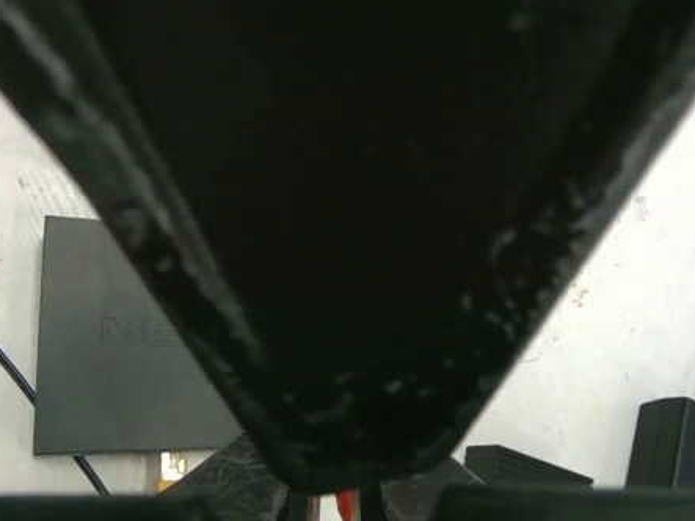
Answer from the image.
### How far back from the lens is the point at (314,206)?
Its depth is about 4.0 cm.

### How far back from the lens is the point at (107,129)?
Its depth is about 3.6 cm.

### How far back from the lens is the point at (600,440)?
Its depth is about 40.4 cm.

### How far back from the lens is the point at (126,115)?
Its depth is about 3.6 cm.

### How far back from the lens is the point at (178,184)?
Its depth is about 3.8 cm.

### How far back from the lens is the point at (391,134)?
Its depth is about 3.8 cm.

